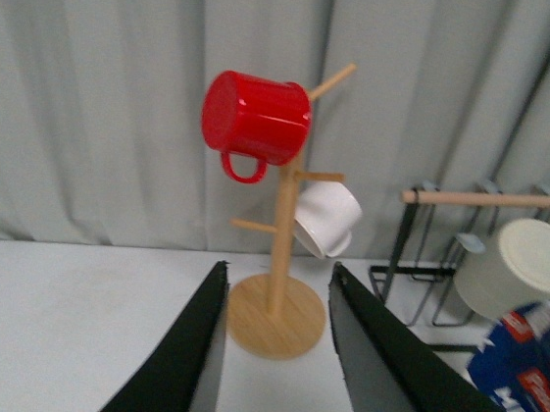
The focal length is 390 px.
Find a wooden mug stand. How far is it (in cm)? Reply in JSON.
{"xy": [276, 316], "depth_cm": 47.1}
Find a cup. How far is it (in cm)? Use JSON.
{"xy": [257, 118], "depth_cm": 30.3}
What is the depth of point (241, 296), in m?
0.50
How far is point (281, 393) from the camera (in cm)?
40.4
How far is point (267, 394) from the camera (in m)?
0.40
